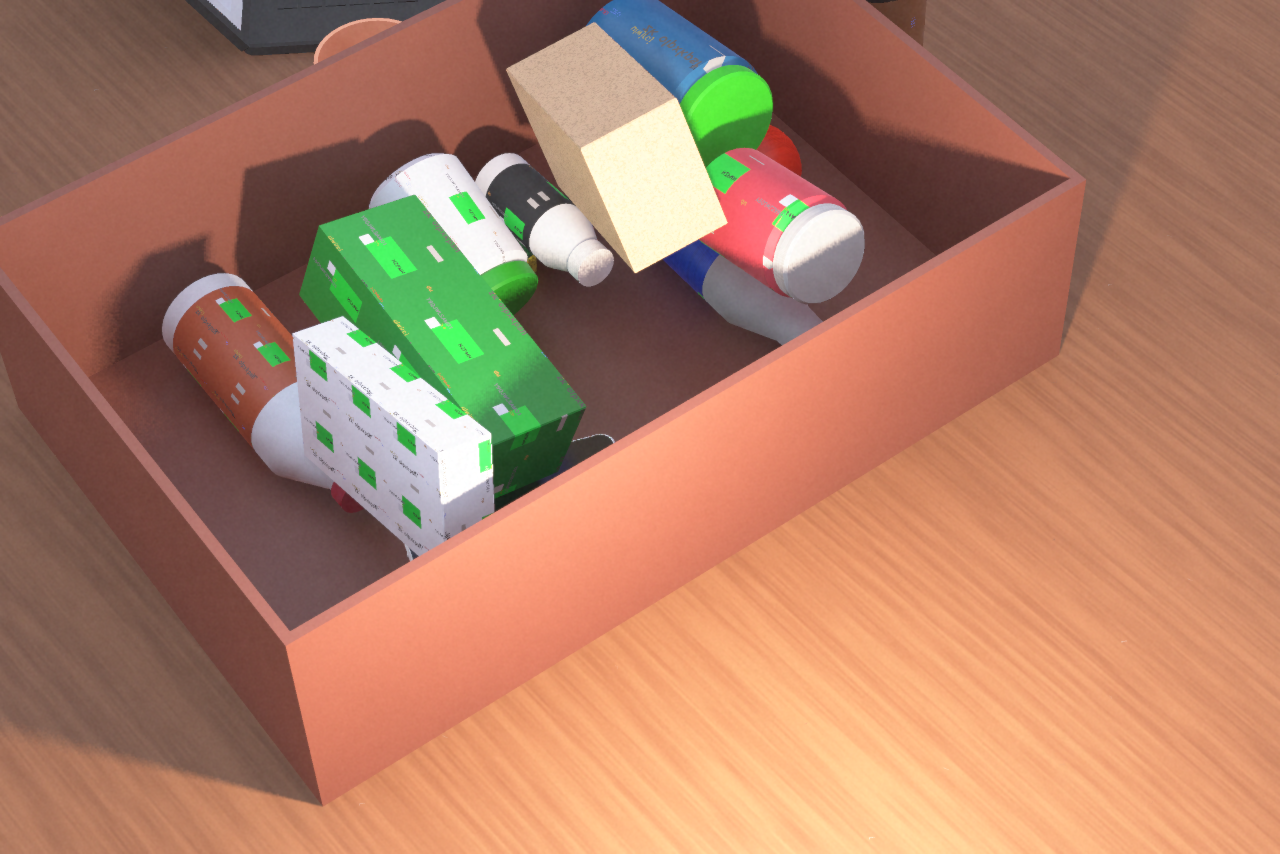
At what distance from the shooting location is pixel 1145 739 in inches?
60.58

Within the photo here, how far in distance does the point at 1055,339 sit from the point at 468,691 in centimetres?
48.5

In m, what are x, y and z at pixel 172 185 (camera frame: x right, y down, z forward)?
(-0.313, -0.162, 1.679)

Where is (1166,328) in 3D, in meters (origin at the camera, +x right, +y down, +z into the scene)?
(0.368, -0.069, 1.754)

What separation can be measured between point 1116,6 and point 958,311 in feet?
1.543

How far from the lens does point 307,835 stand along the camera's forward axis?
1510 millimetres

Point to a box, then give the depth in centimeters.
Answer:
(445, 331), 160.7 centimeters

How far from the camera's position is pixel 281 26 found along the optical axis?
77.31 inches

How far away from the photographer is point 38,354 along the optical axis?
62.22 inches

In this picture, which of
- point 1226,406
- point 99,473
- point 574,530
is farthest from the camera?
point 1226,406

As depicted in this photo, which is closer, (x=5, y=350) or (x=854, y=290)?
(x=5, y=350)

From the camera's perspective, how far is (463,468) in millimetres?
1475

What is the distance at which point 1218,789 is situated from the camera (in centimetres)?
151.5

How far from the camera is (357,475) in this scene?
1567 mm

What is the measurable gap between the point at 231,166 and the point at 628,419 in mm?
319

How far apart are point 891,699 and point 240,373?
0.479 metres

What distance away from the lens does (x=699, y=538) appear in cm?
159.7

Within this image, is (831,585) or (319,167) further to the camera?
(319,167)
